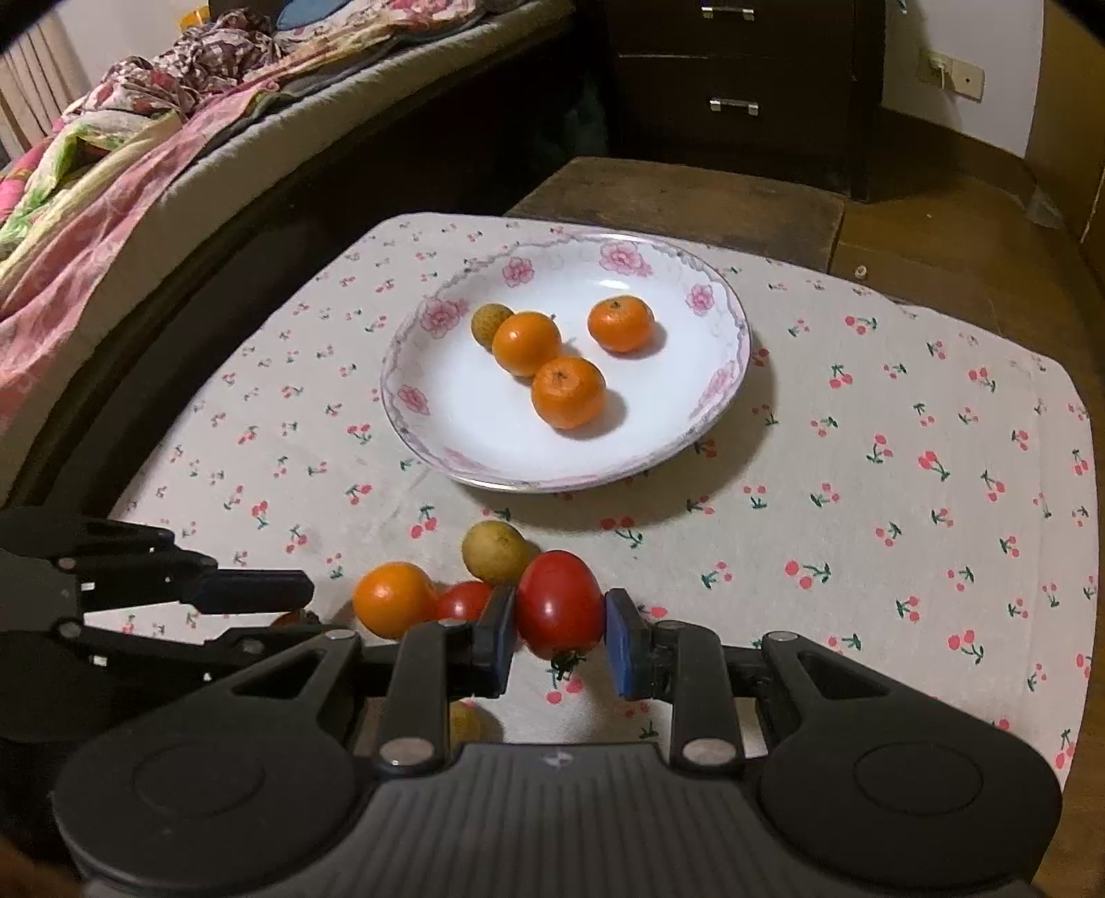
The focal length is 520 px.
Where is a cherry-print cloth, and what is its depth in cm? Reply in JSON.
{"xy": [891, 497], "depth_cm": 20.1}
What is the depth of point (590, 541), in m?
0.222
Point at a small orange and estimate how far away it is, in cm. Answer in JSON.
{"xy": [570, 387], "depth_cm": 22.9}
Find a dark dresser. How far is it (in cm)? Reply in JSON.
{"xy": [773, 88], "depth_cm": 67.9}
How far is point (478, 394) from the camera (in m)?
0.274
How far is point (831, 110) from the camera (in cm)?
65.7
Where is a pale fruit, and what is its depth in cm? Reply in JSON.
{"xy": [496, 553], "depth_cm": 20.2}
